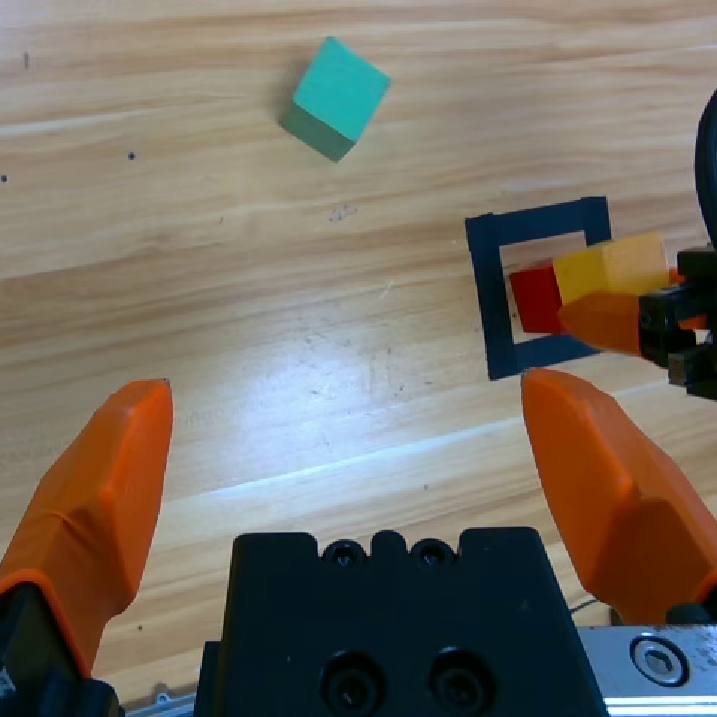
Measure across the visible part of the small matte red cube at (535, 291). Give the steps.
Physical span ≈ 4.1 cm
Endpoints: (529, 267), (546, 332)
Span in the image = √((546 − 529)² + (332 − 267)²) = 67 px
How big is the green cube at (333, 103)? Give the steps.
Physical span ≈ 5.2 cm
Endpoints: (309, 144), (360, 58)
Span in the image = √((360 − 309)² + (144 − 58)²) = 100 px
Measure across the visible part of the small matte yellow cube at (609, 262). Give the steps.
Physical span ≈ 2.6 cm
Endpoints: (606, 242), (615, 292)
Span in the image = √((615 − 606)² + (292 − 242)²) = 51 px
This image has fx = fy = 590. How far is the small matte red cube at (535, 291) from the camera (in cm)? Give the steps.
Distance = focal length × physical span / span in the image = 590 × 4.1 / 67 = 36.1 cm
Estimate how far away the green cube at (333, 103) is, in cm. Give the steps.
Distance = focal length × physical span / span in the image = 590 × 5.2 / 100 = 30.7 cm
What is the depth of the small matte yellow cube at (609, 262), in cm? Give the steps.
Distance = focal length × physical span / span in the image = 590 × 2.6 / 51 = 30.1 cm
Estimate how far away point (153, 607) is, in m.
0.340
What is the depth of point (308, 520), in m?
0.356
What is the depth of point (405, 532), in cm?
36.9
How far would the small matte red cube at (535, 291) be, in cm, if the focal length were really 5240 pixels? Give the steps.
Distance = focal length × physical span / span in the image = 5240 × 4.1 / 67 = 320.7 cm
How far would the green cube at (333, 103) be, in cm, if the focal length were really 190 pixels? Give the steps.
Distance = focal length × physical span / span in the image = 190 × 5.2 / 100 = 9.9 cm
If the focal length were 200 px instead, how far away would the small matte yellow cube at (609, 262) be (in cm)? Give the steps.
Distance = focal length × physical span / span in the image = 200 × 2.6 / 51 = 10.2 cm
